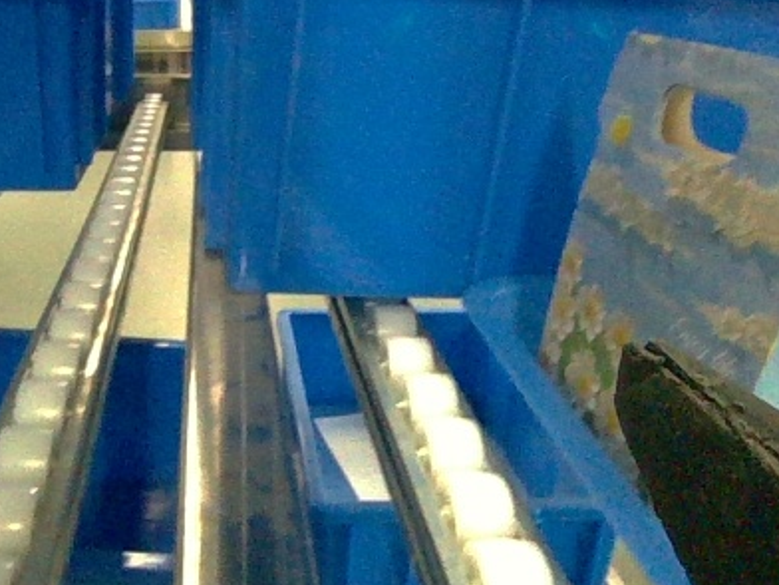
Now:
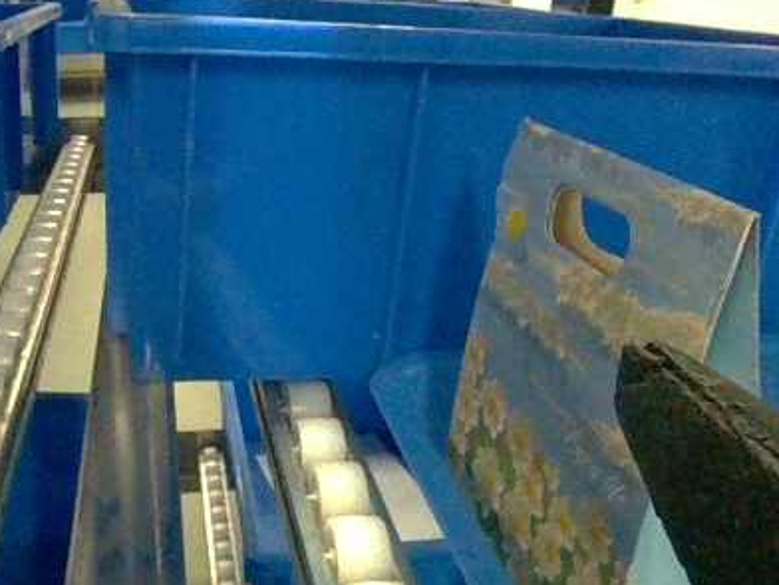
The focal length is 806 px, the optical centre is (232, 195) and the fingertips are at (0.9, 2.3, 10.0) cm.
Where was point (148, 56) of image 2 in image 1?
out of view
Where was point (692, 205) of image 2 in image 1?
out of view
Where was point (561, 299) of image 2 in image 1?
[670, 194]
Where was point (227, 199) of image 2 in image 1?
[328, 114]
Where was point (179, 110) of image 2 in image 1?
[287, 23]
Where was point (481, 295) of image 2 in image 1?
[580, 206]
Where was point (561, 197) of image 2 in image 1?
[671, 99]
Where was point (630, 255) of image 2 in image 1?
[747, 141]
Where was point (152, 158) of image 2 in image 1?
[257, 69]
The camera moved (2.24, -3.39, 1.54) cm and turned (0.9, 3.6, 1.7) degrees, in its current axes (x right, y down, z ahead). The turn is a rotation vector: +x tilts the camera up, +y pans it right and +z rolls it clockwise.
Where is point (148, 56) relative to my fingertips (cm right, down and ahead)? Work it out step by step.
Match in image 1: out of view, so can't triangulate
Depth by eye ≈ 33.2 cm
Right of the camera = (x - centre x) × depth / focal length = (148 - 232) × 33.2 / 806 = -3.5 cm
Down from the camera = (y - centre y) × depth / focal length = (56 - 195) × 33.2 / 806 = -5.7 cm
Offset = (right, down, depth) - fingertips = (-3.5, -5.7, 33.2) - (0.9, 2.3, 10.0) = (-4.4, -8.0, 23.2) cm
Between the fingers? no
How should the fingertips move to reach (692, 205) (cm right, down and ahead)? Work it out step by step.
Match in image 1: out of view, so can't triangulate
Depth by eye ≈ 21.0 cm
Right of the camera = (x - centre x) × depth / focal length = (692 - 232) × 21.0 / 806 = 12.0 cm
Down from the camera = (y - centre y) × depth / focal length = (205 - 195) × 21.0 / 806 = 0.3 cm
Offset = (right, down, depth) - fingertips = (12.0, 0.3, 21.0) - (0.9, 2.3, 10.0) = (11.1, -2.0, 11.0) cm
Between the fingers? no
